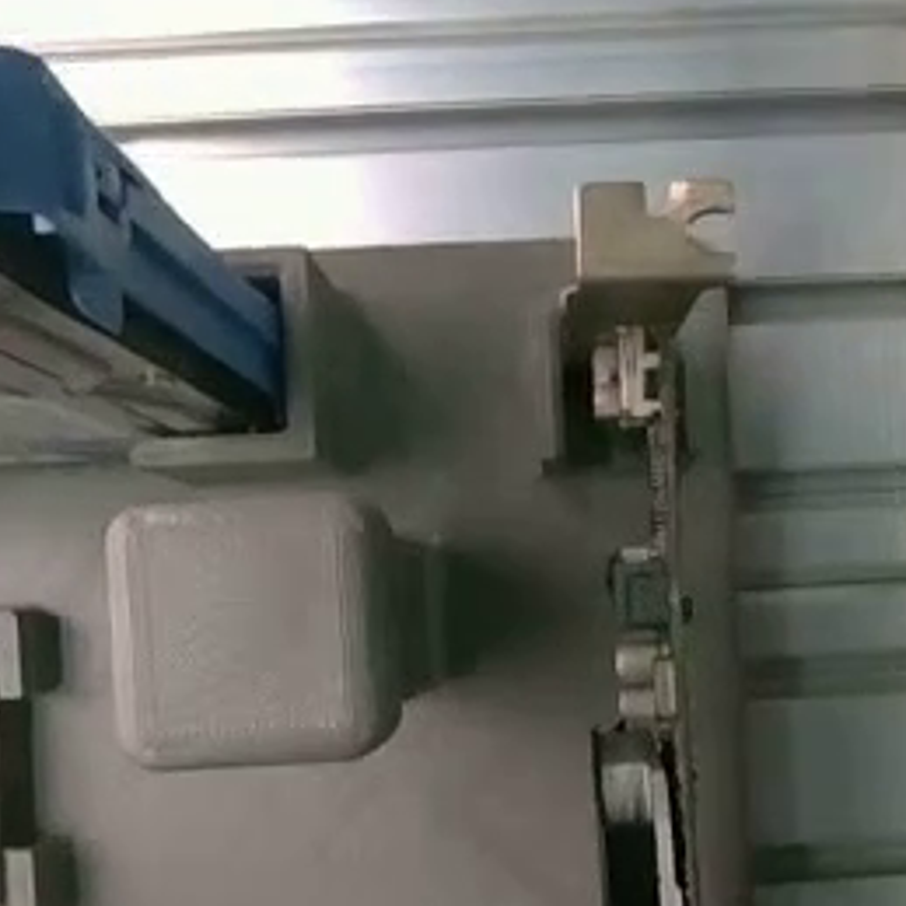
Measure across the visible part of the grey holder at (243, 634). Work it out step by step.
Real span ≈ 2.9 cm
Opposite edges: (271, 493), (282, 762)
Span in the image = √((282 − 271)² + (762 − 493)²) = 269 px
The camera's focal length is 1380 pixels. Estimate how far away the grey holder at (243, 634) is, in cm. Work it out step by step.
Depth = focal length × real span / span in the image = 1380 × 2.9 / 269 = 14.9 cm
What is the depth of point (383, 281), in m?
0.28
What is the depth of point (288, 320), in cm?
24.5
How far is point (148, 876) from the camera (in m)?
0.29
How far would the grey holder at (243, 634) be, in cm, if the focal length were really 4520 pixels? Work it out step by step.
Depth = focal length × real span / span in the image = 4520 × 2.9 / 269 = 48.7 cm
